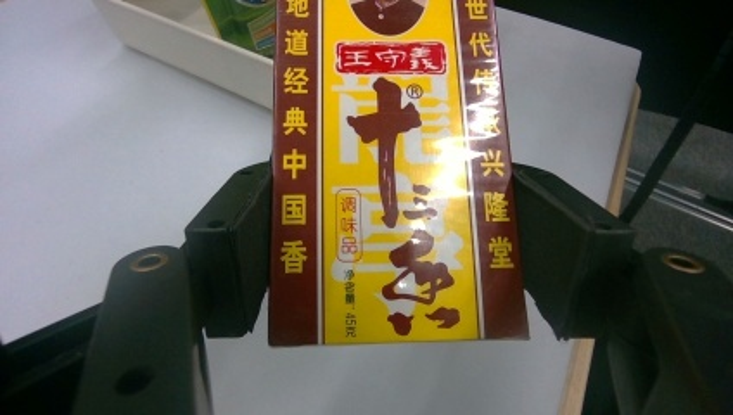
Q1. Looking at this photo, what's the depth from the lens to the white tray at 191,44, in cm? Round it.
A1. roughly 23 cm

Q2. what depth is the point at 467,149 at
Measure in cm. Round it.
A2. roughly 9 cm

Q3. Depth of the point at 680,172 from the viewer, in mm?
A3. roughly 1109 mm

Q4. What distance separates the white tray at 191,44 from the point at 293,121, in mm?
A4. roughly 192 mm

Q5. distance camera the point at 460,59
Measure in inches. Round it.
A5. roughly 4 in

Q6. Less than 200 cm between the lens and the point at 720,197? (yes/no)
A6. yes

